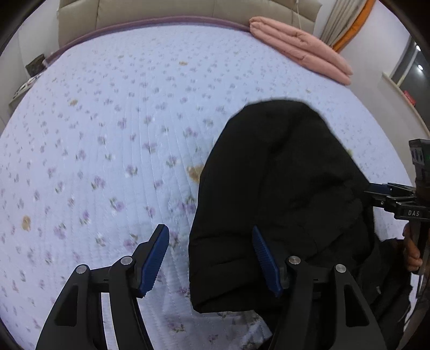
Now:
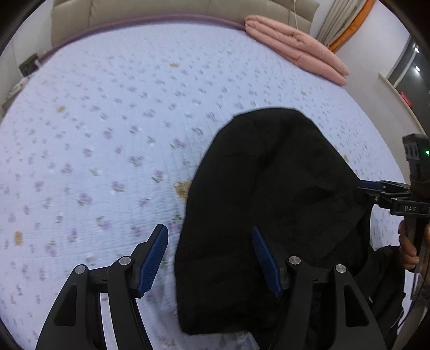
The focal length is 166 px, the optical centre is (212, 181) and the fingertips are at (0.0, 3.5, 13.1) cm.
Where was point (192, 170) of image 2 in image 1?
[204, 156]
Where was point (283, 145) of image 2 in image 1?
[291, 134]
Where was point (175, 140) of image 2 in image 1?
[188, 129]
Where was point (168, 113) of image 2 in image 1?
[180, 106]
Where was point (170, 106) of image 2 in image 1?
[181, 100]
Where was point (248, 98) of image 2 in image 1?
[255, 94]
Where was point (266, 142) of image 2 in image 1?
[275, 130]
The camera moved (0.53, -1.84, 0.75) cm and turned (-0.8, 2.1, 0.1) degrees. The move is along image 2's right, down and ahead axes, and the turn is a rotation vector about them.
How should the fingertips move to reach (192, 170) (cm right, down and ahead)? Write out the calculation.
In image 1: (204, 156)
Lens distortion: small
Without the rotation = (204, 156) rotated by (0.8, -2.1, -0.1) degrees = (198, 154)
Parallax in y = 154 − 170 = -16 px
Pixels from centre = 154 − 181 = -27 px
Depth = (focal length × move down − pixels from centre × move ahead) / parallax = (166 × (-1.84) − (-27) × 0.75) / (-16) = (-305.44 − (-20.25)) / (-16) = -285.19 / (-16) = 17.8 cm
Right of the camera = (x − centre x) × depth / focal length = (192 − 212) × 17.8 / 166 = -2.1 cm
Down from the camera = (y − centre y) × depth / focal length = (170 − 181) × 17.8 / 166 = -1.2 cm
From the fingertips = (right, down, depth) − fingertips = (-2.1, -1.2, 17.8) − (0.0, 3.5, 13.1) = (-2.1, -4.7, 4.7) cm
Between the fingers? no
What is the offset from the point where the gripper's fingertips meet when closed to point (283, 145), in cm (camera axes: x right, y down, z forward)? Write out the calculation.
In image 1: (291, 134)
Lens distortion: too large to triangulate
Depth ≈ 17.2 cm
Right of the camera ≈ 8.1 cm
Down from the camera ≈ -4.1 cm
From the fingertips = (right, down, depth) − fingertips = (8.1, -4.1, 17.2) − (0.0, 3.5, 13.1) = (8.1, -7.6, 4.1) cm
Between the fingers? no
